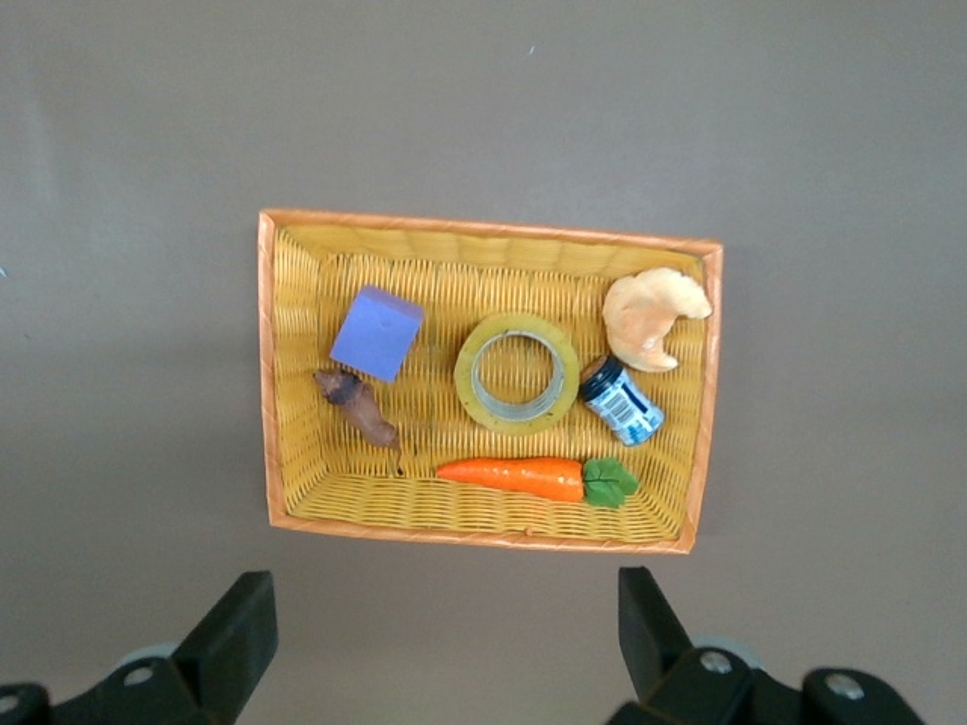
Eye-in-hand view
### gap between jaw tips and the purple-blue block near (381, 325)? Answer in cm. Roughly is fine. Don't use digits.
thirty-five centimetres

### If the end effector travels 80 centimetres straight along where it's pointed, does it stop short of the tape near (511, 419)? (Y/N)
N

### how far left-right is the tape near (511, 419) relative to the hand
Answer in cm. Roughly is fine. Don't use digits.
right four centimetres

### How much do the fingers need to go left or right to get in line with the yellow basket near (334, 484)? Answer in cm. Roughly is fine. Don't use digits.
left thirteen centimetres

### How far must you still advance to be level with the yellow basket near (334, 484)? Answer in cm. Roughly is fine. Don't use digits.
thirty-nine centimetres

